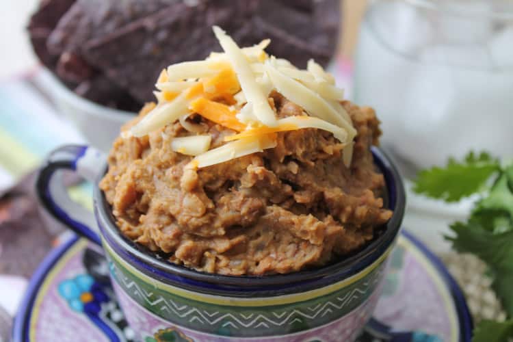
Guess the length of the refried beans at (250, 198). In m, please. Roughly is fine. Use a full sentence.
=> Physically, the refried beans at (250, 198) is about 0.08 m in length.
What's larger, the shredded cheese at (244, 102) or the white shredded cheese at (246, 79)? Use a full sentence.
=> Comparing the shredded cheese at (244, 102) with the white shredded cheese at (246, 79) by longest dimension, the larger is the shredded cheese.
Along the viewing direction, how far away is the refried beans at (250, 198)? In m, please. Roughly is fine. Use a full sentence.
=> The depth of the refried beans at (250, 198) is 0.27 m.
